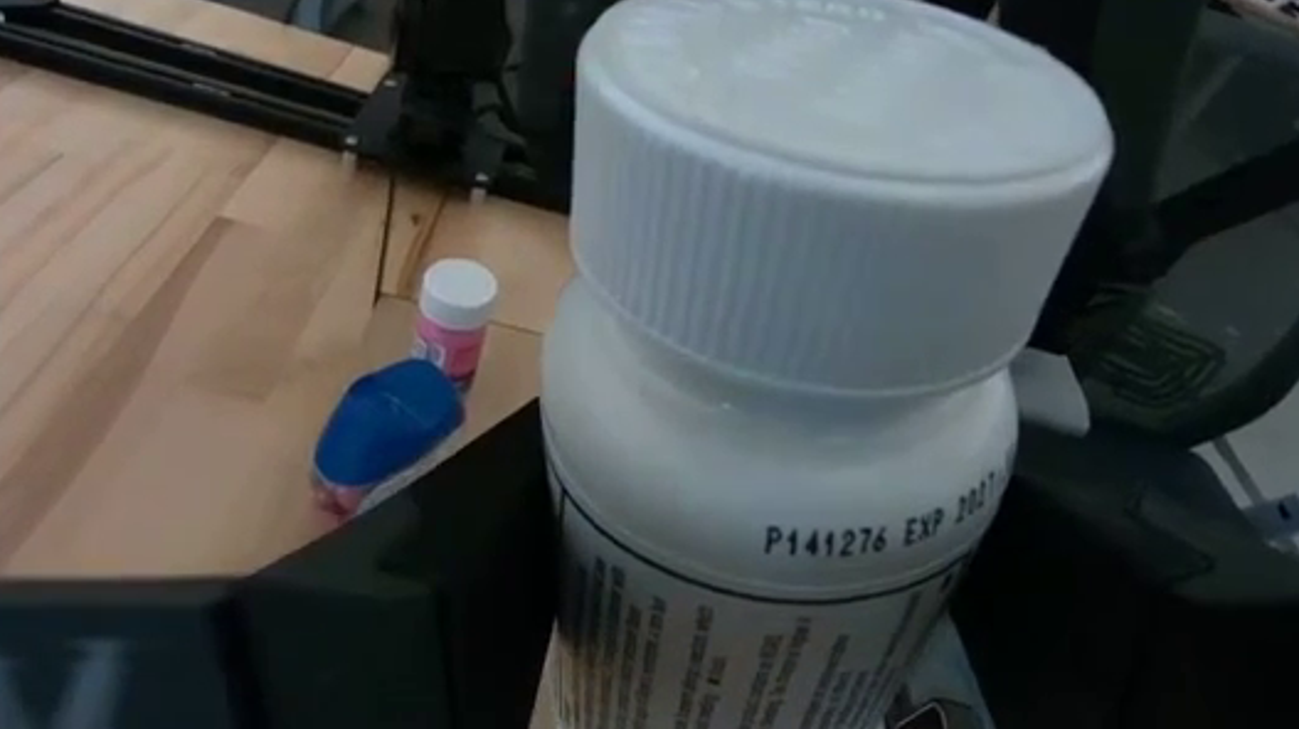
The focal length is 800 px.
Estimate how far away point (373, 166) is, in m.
0.68
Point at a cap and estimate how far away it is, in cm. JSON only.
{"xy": [834, 215], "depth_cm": 5.6}
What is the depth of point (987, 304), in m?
0.06
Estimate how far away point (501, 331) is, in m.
0.52
